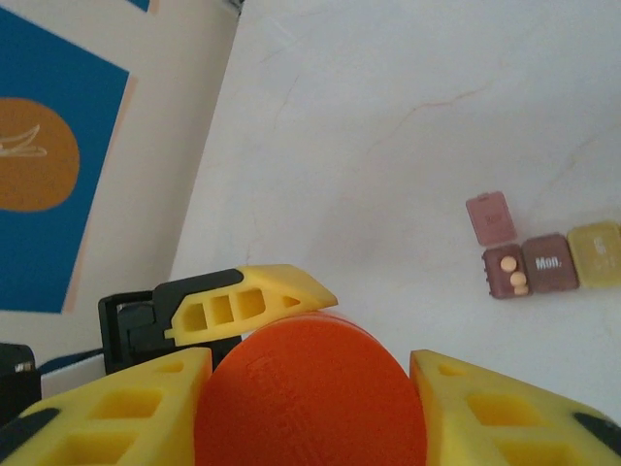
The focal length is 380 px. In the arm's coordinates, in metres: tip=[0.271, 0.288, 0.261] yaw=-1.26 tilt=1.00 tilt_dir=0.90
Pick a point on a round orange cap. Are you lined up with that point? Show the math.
Round orange cap: at (310, 379)
Where the gripper would land if lowered straight down: (314, 369)
Gap right in the image ≈ 0.009 m
Gap up in the image ≈ -0.002 m
Image right, in the arm's axes = (cos(yaw), sin(yaw)) = (cos(-1.26), sin(-1.26)) = (0.306, -0.952)
Image up, in the arm's axes = (-sin(yaw), cos(yaw)) = (0.952, 0.306)
Move = gap right · image right + gap up · image up = 0.009 · (0.306, -0.952) + (-0.002) · (0.952, 0.306) = (0.001, -0.009) m
Target = tip + move = (0.271, 0.288) + (0.001, -0.009) = (0.272, 0.279) m
Length of the move = √(0.001² + (-0.009)²) = 0.009 m
Lined up (within 0.02 m)? 0.009 < 0.02, so yes
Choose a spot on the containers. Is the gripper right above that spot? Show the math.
Containers: at (548, 262)
Where the gripper would land if lowered straight down: (314, 369)
Gap right in the image ≈ 0.021 m
Gap up in the image ≈ 0.065 m
Image right, in the arm's axes = (cos(yaw), sin(yaw)) = (cos(-1.26), sin(-1.26)) = (0.306, -0.952)
Image up, in the arm's axes = (-sin(yaw), cos(yaw)) = (0.952, 0.306)
Move = gap right · image right + gap up · image up = 0.021 · (0.306, -0.952) + 0.065 · (0.952, 0.306) = (0.068, 0.000) m
Target = tip + move = (0.271, 0.288) + (0.068, 0.000) = (0.339, 0.288) m
Length of the move = √(0.068² + 0.000²) = 0.068 m
Lined up (within 0.02 m)? 0.068 ≥ 0.02, so no
